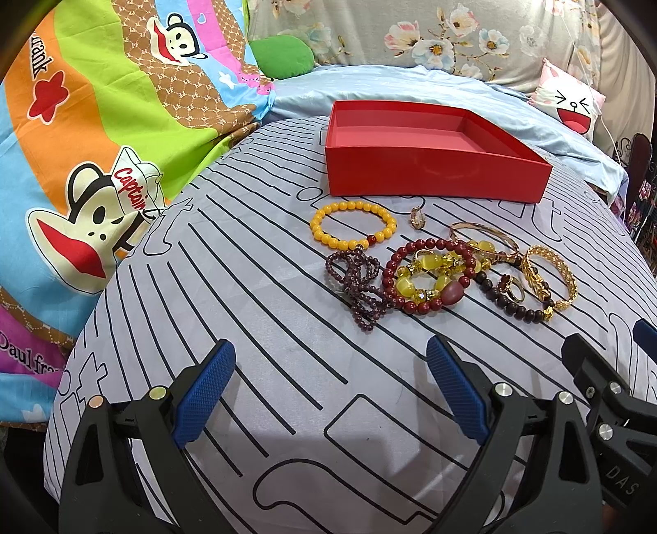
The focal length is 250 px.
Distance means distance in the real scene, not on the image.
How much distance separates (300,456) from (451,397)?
2.88 inches

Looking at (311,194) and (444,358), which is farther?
(311,194)

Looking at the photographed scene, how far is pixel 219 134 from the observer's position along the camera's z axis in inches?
14.60

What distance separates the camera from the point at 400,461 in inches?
3.44

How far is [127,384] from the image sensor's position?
0.375 ft

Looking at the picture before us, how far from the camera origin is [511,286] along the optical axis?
0.15 metres

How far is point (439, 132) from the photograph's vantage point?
0.35 m

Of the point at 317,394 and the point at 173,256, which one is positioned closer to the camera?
the point at 317,394

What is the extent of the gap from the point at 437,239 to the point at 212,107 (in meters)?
0.51

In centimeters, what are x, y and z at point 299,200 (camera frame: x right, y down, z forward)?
(-2.7, -6.3, 23.2)

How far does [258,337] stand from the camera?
14.1 centimetres

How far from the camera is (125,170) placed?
0.24m

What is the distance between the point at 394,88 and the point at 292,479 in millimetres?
754

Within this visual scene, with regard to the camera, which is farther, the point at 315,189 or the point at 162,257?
the point at 315,189

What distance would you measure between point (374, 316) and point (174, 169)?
36.1 centimetres

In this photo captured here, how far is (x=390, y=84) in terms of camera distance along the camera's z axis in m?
0.59

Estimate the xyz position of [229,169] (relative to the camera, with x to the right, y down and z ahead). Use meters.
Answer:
(-0.132, -0.131, 0.301)
